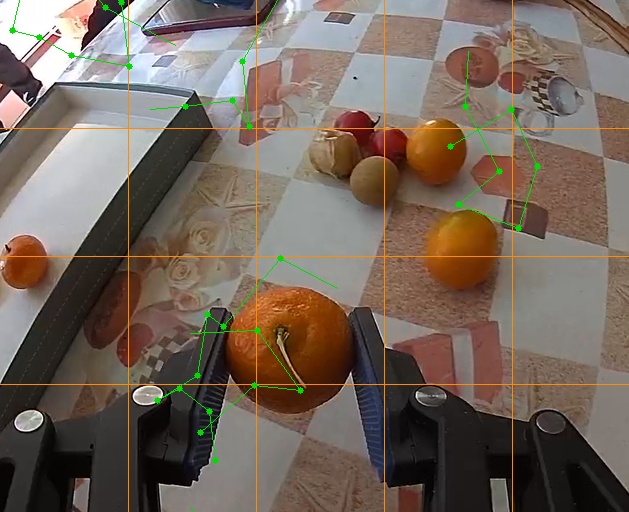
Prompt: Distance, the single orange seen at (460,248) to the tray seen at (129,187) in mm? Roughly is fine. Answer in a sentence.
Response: It's about 186 millimeters.

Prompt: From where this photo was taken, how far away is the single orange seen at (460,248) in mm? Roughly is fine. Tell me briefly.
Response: Maybe 168 millimeters.

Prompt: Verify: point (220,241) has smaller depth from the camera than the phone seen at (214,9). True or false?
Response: True

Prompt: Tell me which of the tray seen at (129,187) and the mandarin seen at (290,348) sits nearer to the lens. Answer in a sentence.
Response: The closer one is the mandarin.

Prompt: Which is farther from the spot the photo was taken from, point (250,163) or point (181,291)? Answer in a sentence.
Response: Point (250,163) is deeper.

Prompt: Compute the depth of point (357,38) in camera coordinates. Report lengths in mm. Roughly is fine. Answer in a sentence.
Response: Its depth is about 297 millimeters.

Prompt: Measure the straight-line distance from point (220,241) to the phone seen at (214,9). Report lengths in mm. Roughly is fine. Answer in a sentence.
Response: I get 297 millimeters.

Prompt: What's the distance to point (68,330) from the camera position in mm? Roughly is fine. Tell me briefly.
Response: Depth: 207 millimeters.

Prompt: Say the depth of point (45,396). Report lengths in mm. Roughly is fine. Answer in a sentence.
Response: I'd say 198 millimeters.

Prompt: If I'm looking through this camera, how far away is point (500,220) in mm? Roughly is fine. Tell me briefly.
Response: About 199 millimeters from the camera.

